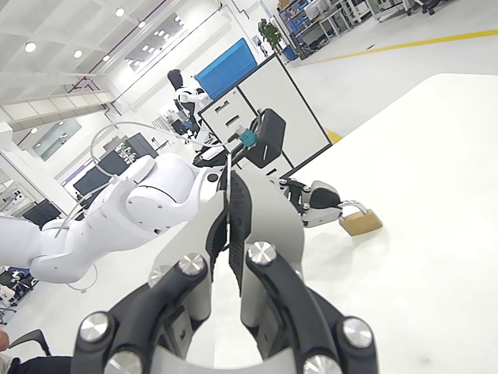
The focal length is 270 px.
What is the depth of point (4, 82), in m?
4.464
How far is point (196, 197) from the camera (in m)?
0.355
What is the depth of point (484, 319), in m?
0.193
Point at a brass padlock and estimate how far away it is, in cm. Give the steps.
Pixel: (362, 222)
Edge pixels: (345, 230), (367, 208)
Size in the image = √((367 - 345)² + (230 - 208)²) = 31 px
Physical size ≈ 4.0 cm
Depth = focal length · physical size / size in the image = 270 · 4.0 / 31 = 34.8 cm
